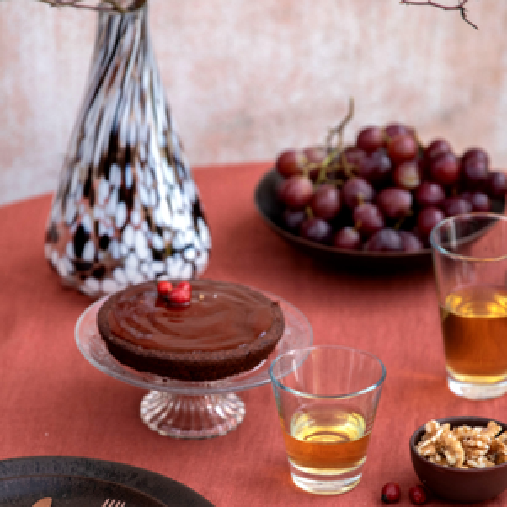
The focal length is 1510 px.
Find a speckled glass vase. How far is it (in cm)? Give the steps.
Location: (127, 174)
Opposite edges: (123, 16), (127, 285)
Apparent size = √((127 - 123)² + (285 - 16)²) = 269 px
Real size ≈ 24.3 cm
Distance from the camera = focal length × real size / apparent size = 1510 × 24.3 / 269 = 136.4 cm
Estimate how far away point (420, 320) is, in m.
1.369
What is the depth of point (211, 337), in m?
1.168
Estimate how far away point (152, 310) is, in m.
1.211
